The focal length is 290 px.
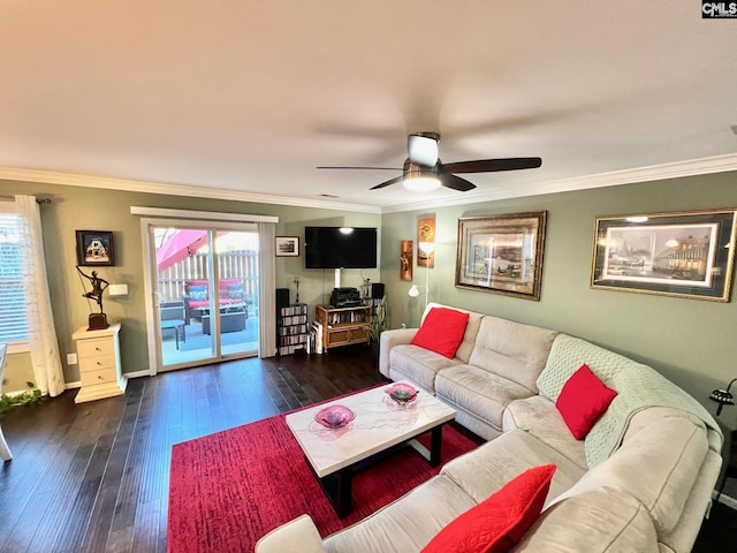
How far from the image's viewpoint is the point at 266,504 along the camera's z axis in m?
1.95

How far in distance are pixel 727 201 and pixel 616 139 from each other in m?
1.02

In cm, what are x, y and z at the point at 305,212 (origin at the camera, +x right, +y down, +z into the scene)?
(-100, -102, 470)

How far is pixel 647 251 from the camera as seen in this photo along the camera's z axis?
243cm

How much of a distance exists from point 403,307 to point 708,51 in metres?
4.28

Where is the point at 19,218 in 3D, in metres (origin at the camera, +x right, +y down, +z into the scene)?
(-3.52, -0.59, 2.97)

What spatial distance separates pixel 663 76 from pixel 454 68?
0.85 m

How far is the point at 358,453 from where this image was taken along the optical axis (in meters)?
1.83

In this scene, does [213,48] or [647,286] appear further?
[647,286]

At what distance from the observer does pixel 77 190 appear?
3.27m

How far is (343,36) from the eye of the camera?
1018 millimetres

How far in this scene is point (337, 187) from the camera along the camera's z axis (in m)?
3.57

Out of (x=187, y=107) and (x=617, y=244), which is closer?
(x=187, y=107)

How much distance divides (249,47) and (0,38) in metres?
0.87

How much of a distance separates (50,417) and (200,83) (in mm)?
3535

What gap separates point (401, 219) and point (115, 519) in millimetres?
4558

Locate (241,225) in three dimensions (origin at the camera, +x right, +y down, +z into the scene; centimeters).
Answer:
(-181, -73, 419)

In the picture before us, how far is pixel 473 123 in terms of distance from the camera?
5.60ft

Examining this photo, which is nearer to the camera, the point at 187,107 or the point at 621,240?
the point at 187,107

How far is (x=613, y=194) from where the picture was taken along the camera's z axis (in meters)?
2.63

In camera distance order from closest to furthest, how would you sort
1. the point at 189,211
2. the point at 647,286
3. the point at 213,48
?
the point at 213,48, the point at 647,286, the point at 189,211

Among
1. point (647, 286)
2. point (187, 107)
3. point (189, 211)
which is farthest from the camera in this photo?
point (189, 211)

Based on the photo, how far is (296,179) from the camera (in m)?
3.19
